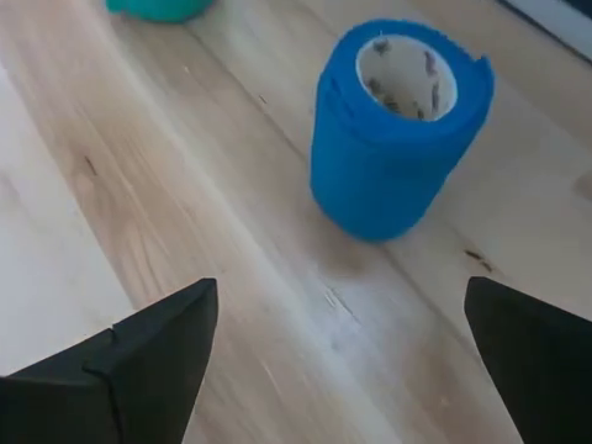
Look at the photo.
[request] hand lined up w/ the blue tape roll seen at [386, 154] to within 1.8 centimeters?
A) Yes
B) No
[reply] B
